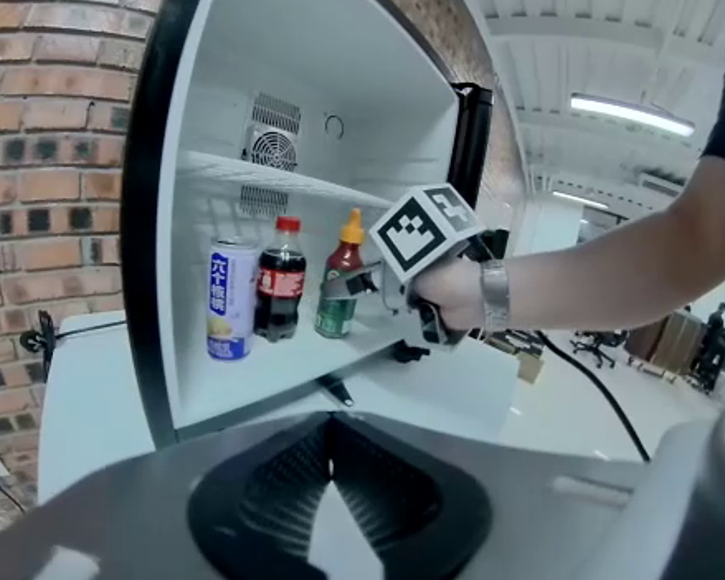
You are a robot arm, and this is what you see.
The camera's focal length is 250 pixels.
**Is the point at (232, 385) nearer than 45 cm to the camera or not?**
yes

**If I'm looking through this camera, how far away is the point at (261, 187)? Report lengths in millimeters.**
Close to 367 mm.

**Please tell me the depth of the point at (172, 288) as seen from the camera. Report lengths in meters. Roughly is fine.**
0.30 m or so.

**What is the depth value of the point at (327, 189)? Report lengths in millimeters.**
Roughly 255 mm.

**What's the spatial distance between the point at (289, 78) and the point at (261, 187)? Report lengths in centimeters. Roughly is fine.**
approx 18 cm

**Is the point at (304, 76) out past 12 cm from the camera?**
yes

